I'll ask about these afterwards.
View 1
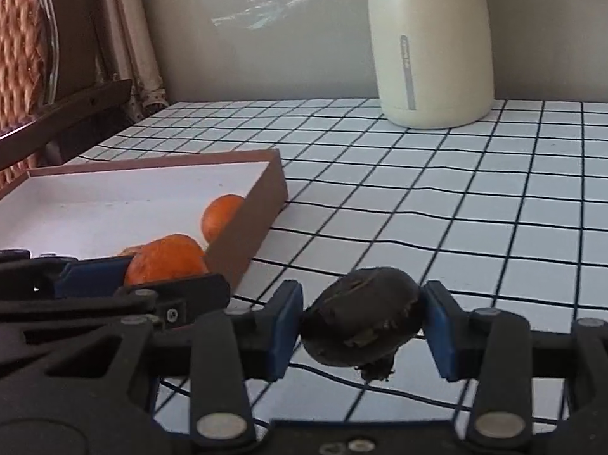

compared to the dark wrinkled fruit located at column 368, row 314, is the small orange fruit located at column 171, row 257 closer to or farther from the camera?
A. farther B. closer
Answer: A
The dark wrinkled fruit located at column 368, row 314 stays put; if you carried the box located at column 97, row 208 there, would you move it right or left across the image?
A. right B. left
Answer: A
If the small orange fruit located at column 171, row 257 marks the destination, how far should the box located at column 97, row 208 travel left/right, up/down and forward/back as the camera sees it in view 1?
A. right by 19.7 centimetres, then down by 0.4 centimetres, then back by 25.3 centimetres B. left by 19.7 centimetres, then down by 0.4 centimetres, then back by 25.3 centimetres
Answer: A
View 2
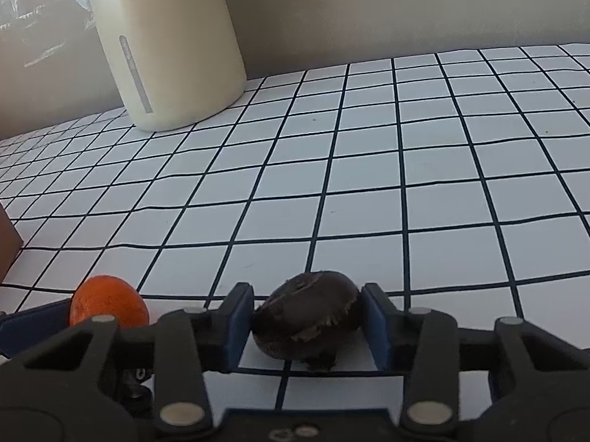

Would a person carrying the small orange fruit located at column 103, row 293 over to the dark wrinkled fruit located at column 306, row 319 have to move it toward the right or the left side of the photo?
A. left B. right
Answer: B
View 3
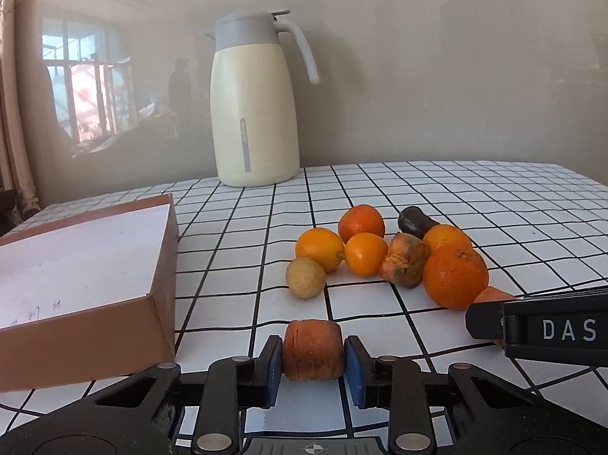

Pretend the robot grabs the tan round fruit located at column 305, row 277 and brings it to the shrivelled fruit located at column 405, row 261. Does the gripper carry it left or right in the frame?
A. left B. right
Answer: B
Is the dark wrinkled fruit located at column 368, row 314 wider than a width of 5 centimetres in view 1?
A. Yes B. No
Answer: B
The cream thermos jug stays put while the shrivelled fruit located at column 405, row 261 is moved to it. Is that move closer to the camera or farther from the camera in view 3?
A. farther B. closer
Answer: A
